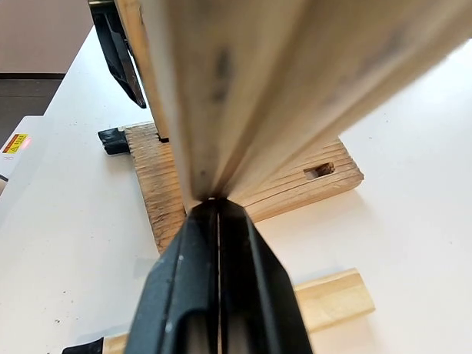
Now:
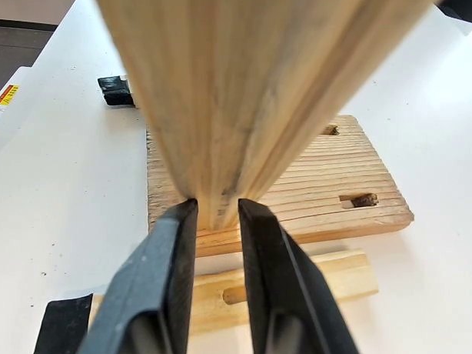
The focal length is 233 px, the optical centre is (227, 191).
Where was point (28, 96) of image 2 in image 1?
[35, 153]
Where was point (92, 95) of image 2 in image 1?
[93, 147]
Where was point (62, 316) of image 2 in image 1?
out of view
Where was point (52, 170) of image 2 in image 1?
[60, 220]
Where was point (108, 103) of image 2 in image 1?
[108, 153]
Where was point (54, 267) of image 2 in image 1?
[67, 314]
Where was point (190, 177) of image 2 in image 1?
moved
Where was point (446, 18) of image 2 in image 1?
hidden
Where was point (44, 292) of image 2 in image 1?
[58, 339]
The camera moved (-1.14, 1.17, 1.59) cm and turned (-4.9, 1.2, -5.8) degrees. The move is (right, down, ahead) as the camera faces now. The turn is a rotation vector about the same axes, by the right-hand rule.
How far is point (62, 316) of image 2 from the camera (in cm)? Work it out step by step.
In image 1: out of view, so can't triangulate
Depth ≈ 14.2 cm
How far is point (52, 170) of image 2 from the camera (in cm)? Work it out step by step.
In image 1: (60, 220)
Lens distortion: small
Without the rotation = (60, 220) rotated by (4.9, -1.2, 5.8) degrees = (52, 183)
Parallax in y = 183 - 170 = 13 px
Pixels from centre = 183 - 191 = -8 px
Depth = (focal length × move down - pixels from centre × move ahead) / parallax = (233 × 1.17 - (-8) × 1.59) / 13 = (272.61 - (-12.72)) / 13 = 285.33 / 13 = 21.9 cm
